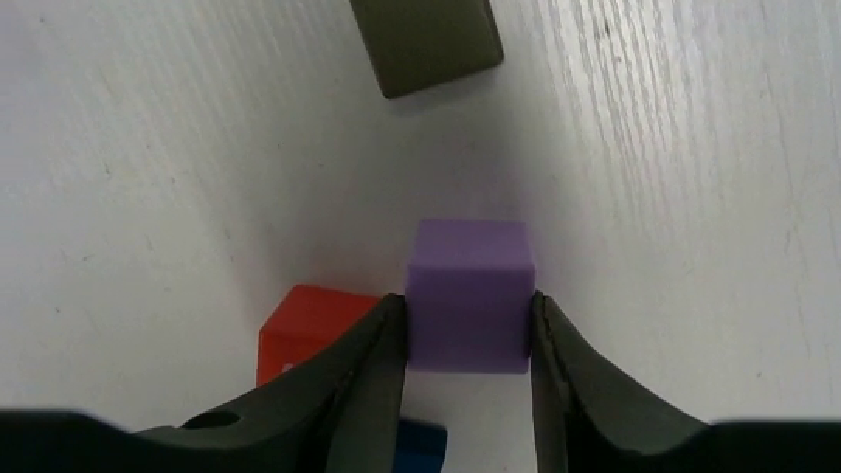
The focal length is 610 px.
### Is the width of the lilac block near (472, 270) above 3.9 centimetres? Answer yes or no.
No.

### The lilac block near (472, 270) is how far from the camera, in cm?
Approx. 13.8 centimetres.

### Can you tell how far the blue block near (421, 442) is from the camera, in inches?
Approx. 7.5 inches.

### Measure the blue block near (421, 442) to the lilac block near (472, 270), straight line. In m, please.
Approx. 0.080 metres.

